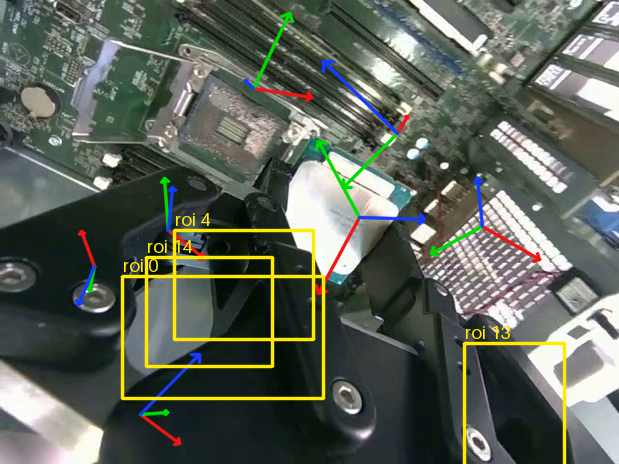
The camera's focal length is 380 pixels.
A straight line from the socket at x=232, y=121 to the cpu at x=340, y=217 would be 14.4 cm long.
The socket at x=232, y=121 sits 25.8 cm from the camera.
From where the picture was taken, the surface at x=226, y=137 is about 26.3 cm away.
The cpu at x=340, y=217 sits 14.7 cm from the camera.
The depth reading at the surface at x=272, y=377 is 7.1 cm.
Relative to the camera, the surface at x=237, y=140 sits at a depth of 26.5 cm.
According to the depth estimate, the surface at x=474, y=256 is 24.5 cm from the camera.
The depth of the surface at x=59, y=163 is 27.3 cm.
